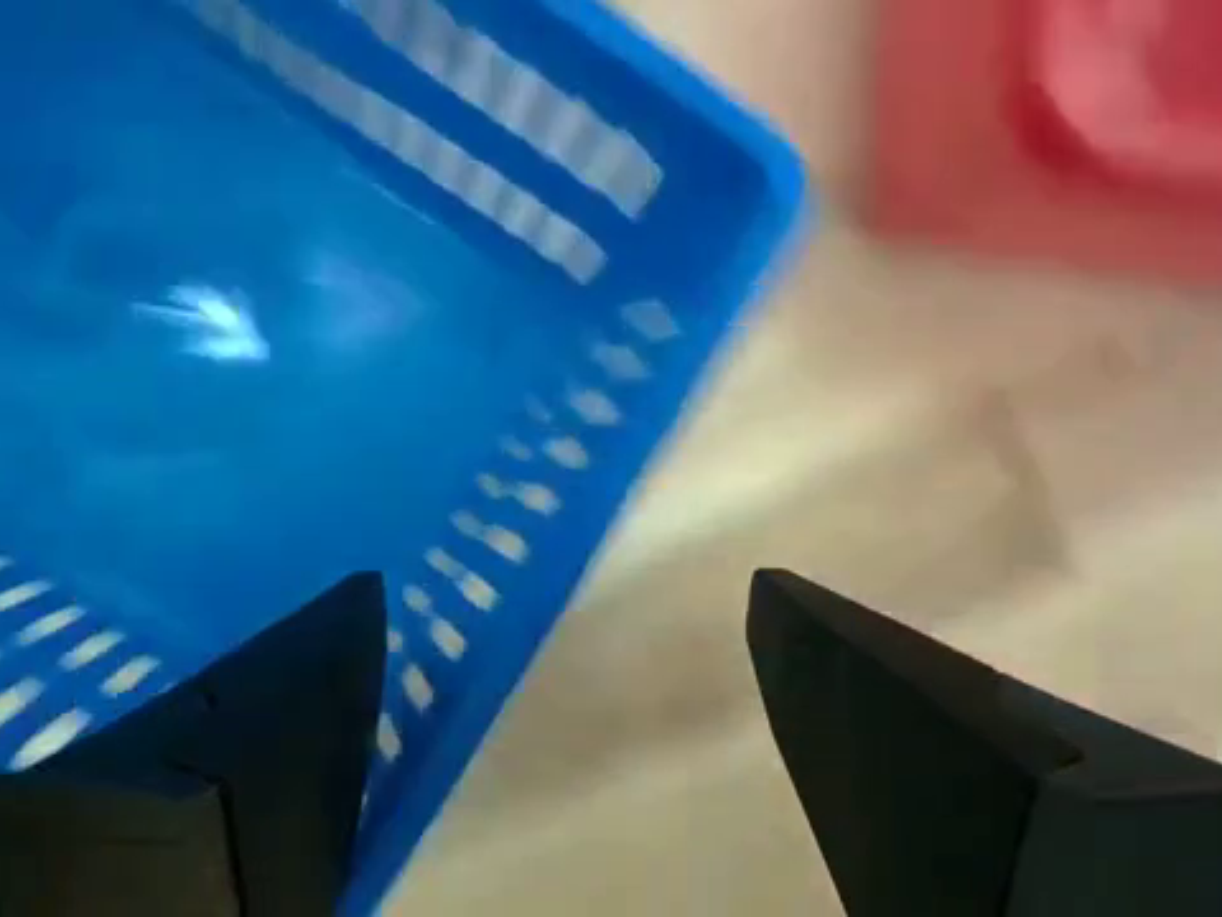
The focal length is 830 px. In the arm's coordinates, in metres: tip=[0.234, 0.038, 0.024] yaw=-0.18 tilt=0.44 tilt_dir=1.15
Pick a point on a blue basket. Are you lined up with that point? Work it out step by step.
Blue basket: pixel (232, 289)
Where the gripper would land: (527, 592)
Offset right in the picture ≈ -0.051 m
Offset up in the picture ≈ 0.052 m
Picture right, in the arm's axes = (cos(yaw), sin(yaw)) = (cos(-0.18), sin(-0.18)) = (0.984, -0.179)
Picture up, in the arm's axes = (-sin(yaw), cos(yaw)) = (0.179, 0.984)
Move = offset right * picture right + offset up * picture up = -0.051 * (0.984, -0.179) + 0.052 * (0.179, 0.984) = (-0.041, 0.060) m
Goal = tip + move = (0.234, 0.038) + (-0.041, 0.060) = (0.193, 0.098) m
Distance to move = sqrt((-0.041)^2 + 0.060^2) = 0.073 m
Lined up (within 0.02 m)? 0.073 >= 0.02, so no
